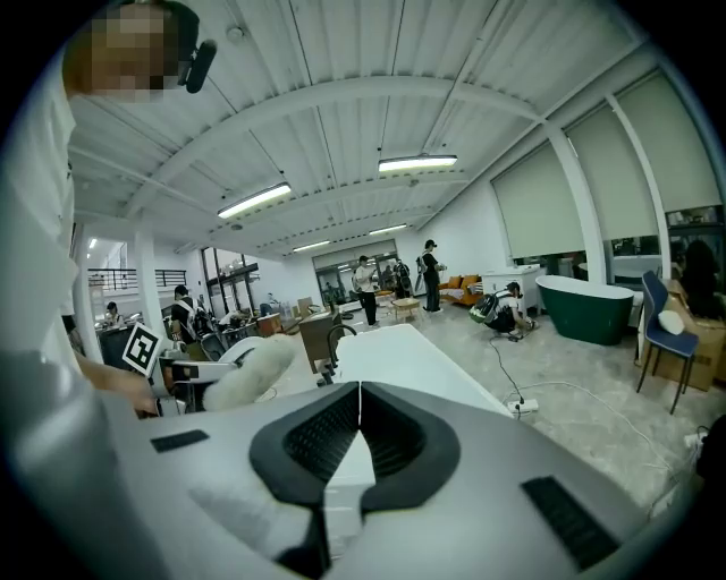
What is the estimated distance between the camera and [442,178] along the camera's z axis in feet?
8.820

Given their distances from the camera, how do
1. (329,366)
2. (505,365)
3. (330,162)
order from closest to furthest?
(329,366), (505,365), (330,162)

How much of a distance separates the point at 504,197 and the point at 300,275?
524.6 cm

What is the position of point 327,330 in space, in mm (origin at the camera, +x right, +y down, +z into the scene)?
(-444, 432, 2099)

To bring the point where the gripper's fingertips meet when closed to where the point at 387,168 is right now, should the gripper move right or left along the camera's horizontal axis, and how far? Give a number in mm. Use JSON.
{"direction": "right", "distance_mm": 331}

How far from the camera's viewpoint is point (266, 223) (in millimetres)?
3107

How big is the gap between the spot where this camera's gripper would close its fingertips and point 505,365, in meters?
1.952

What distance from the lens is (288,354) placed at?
10.53 inches

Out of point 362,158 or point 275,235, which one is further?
point 275,235

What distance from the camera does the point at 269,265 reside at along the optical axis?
4850mm

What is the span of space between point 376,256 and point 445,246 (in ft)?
6.725

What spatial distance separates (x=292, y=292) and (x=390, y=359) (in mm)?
4510

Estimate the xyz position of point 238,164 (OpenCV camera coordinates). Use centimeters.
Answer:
(-147.4, -156.5, 147.3)

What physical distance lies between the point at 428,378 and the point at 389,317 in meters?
3.405

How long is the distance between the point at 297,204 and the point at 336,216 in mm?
1330

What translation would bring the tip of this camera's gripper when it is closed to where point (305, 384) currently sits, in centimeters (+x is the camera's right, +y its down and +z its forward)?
(-74.9, 112.7, 196.1)

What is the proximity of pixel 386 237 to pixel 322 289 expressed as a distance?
2.450m

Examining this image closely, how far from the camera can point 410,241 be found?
5115mm

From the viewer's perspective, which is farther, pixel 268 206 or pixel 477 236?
pixel 477 236

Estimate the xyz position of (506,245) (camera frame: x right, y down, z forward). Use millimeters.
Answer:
(2645, -935, 2541)

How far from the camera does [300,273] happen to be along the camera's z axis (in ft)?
16.109

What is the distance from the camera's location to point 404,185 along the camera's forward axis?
8.788 feet

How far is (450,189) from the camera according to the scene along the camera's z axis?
3360 millimetres

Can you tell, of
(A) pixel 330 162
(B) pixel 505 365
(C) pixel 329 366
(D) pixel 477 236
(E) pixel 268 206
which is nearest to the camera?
(C) pixel 329 366

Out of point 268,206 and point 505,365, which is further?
point 268,206

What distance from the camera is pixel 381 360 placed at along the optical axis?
3.607ft

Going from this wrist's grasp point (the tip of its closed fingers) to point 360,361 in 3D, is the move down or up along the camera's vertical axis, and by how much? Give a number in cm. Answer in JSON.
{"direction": "down", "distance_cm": 40.5}
